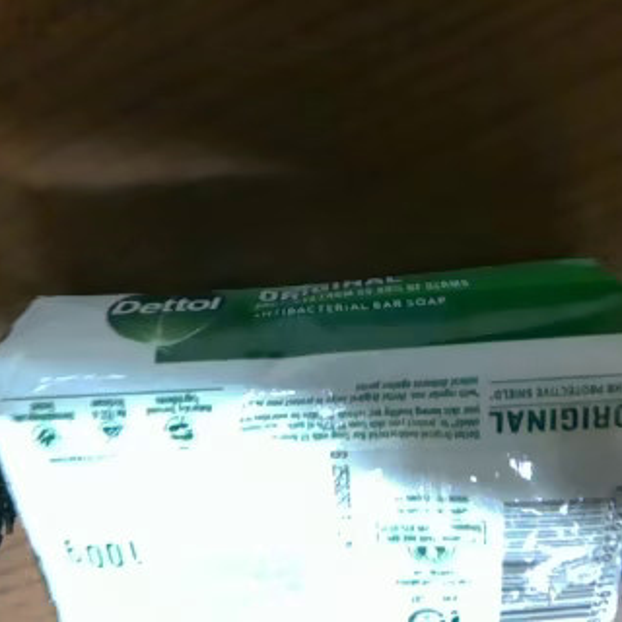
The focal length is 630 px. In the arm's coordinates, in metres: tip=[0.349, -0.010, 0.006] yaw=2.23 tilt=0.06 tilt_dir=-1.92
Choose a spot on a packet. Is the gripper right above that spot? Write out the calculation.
Packet: pixel (337, 449)
Where the gripper would land: (298, 500)
Offset right in the image: about 0.005 m
Offset up in the image: about 0.016 m
Image right, in the arm's axes = (cos(yaw), sin(yaw)) = (cos(2.23), sin(2.23)) = (-0.612, 0.790)
Image up, in the arm's axes = (-sin(yaw), cos(yaw)) = (-0.790, -0.612)
Move = offset right * image right + offset up * image up = 0.005 * (-0.612, 0.790) + 0.016 * (-0.790, -0.612) = (-0.016, -0.006) m
New position = tip + move = (0.349, -0.010) + (-0.016, -0.006) = (0.333, -0.016) m
Distance to move = sqrt((-0.016)^2 + (-0.006)^2) = 0.017 m
Lined up (within 0.02 m)? 0.017 < 0.02, so yes
